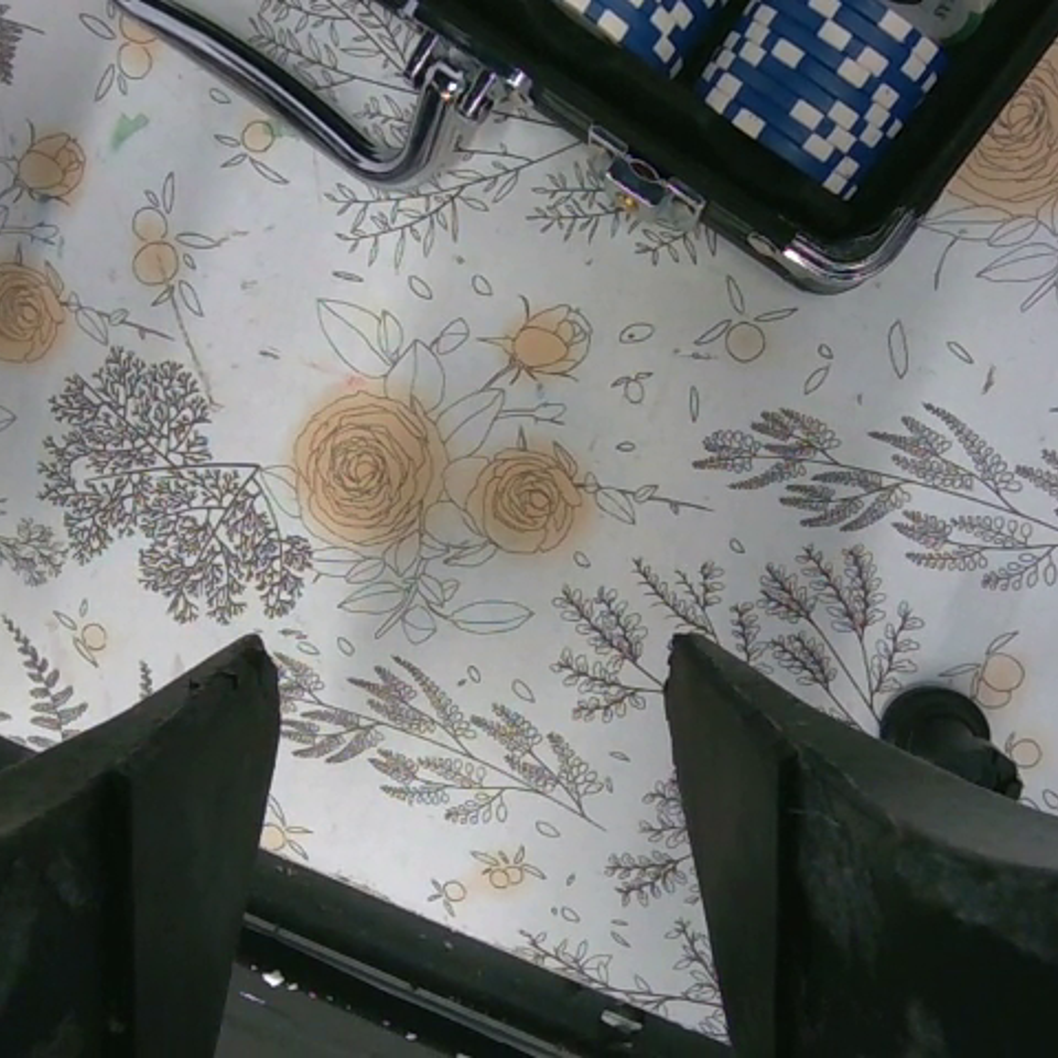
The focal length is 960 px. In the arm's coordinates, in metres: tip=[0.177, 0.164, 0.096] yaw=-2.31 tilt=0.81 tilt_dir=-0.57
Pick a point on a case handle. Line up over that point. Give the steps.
Case handle: at (463, 89)
Going straight down, the gripper lands at: (540, 582)
Gap right in the image: about -0.011 m
Gap up in the image: about 0.109 m
Image right, in the arm's axes = (cos(yaw), sin(yaw)) = (cos(-2.31), sin(-2.31)) = (-0.674, -0.739)
Image up, in the arm's axes = (-sin(yaw), cos(yaw)) = (0.739, -0.674)
Move = gap right * image right + gap up * image up = -0.011 * (-0.674, -0.739) + 0.109 * (0.739, -0.674) = (0.088, -0.065) m
New position = tip + move = (0.177, 0.164) + (0.088, -0.065) = (0.265, 0.099) m
Distance to move = sqrt(0.088^2 + (-0.065)^2) = 0.109 m
Already lined up (within 0.02 m)? 0.109 >= 0.02, so no
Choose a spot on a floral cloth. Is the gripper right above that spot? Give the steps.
Floral cloth: at (437, 428)
Going straight down, the gripper lands at: (540, 582)
Gap right in the image: about -0.026 m
Gap up in the image: about 0.039 m
Image right, in the arm's axes = (cos(yaw), sin(yaw)) = (cos(-2.31), sin(-2.31)) = (-0.674, -0.739)
Image up, in the arm's axes = (-sin(yaw), cos(yaw)) = (0.739, -0.674)
Move = gap right * image right + gap up * image up = -0.026 * (-0.674, -0.739) + 0.039 * (0.739, -0.674) = (0.046, -0.007) m
New position = tip + move = (0.177, 0.164) + (0.046, -0.007) = (0.223, 0.157) m
Distance to move = sqrt(0.046^2 + (-0.007)^2) = 0.047 m
Lined up (within 0.02 m)? 0.047 >= 0.02, so no
